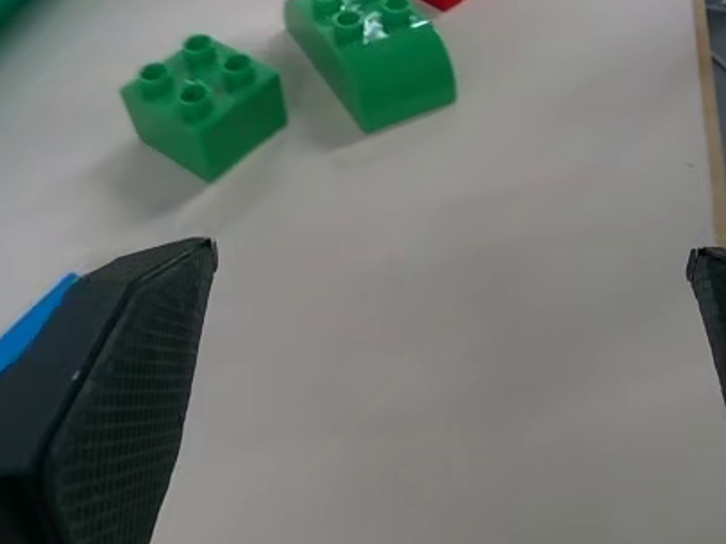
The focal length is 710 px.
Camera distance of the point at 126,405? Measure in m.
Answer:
0.072
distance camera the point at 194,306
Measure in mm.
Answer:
95
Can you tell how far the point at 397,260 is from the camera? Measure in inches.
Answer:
6.6
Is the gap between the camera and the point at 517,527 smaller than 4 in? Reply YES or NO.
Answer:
NO.
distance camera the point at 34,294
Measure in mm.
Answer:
176
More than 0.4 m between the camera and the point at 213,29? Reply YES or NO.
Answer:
NO.
